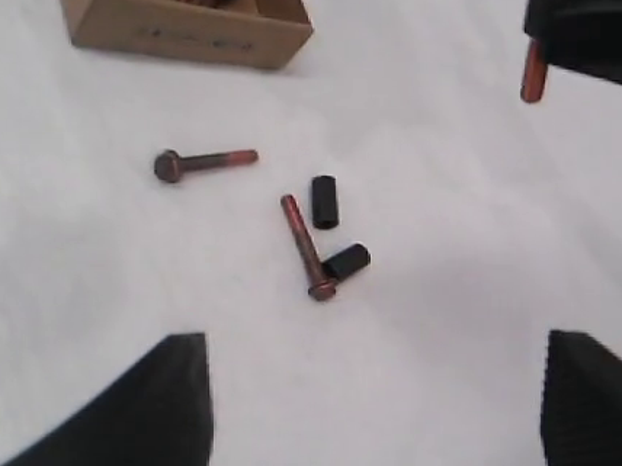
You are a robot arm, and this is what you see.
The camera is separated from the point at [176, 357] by 107 millimetres.
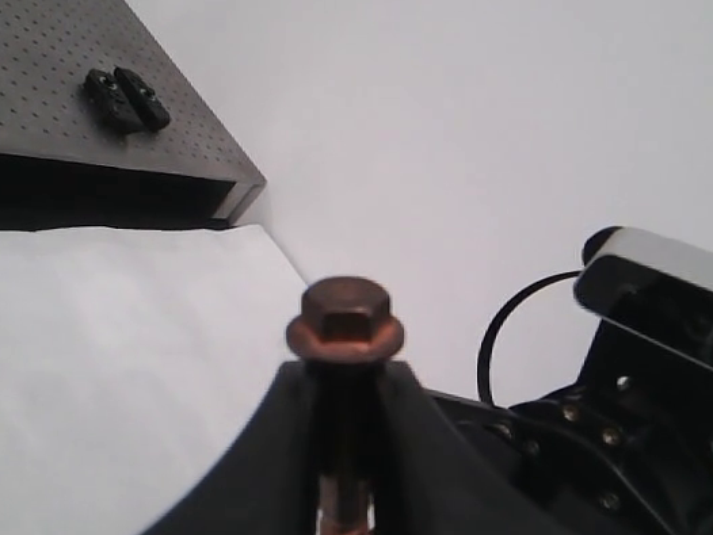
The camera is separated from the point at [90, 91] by 778 millimetres.
